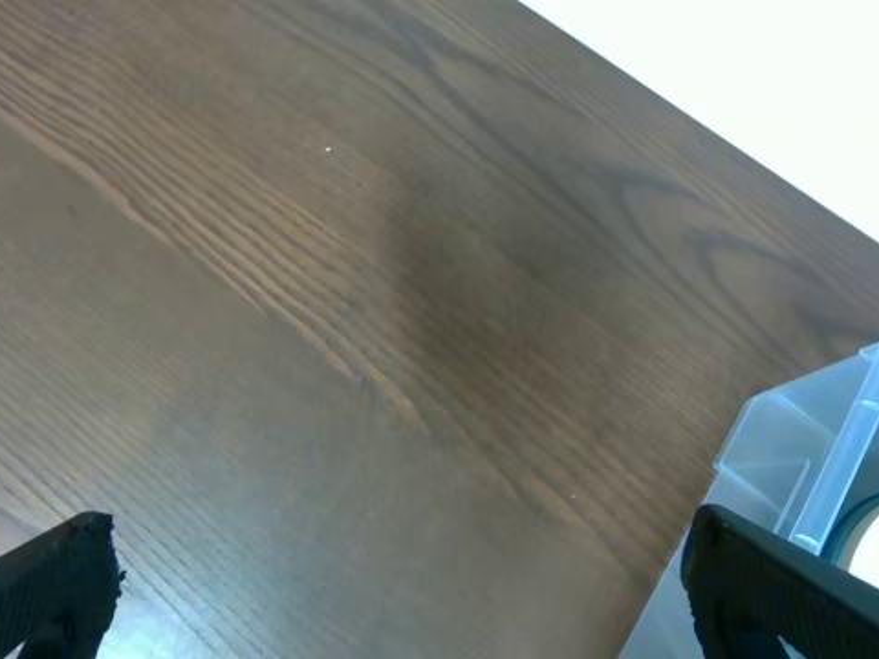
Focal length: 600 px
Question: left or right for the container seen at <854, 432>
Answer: right

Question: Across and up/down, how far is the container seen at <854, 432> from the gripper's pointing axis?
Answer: right by 22.9 cm / down by 9.9 cm

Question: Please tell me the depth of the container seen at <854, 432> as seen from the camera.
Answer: 28.8 cm

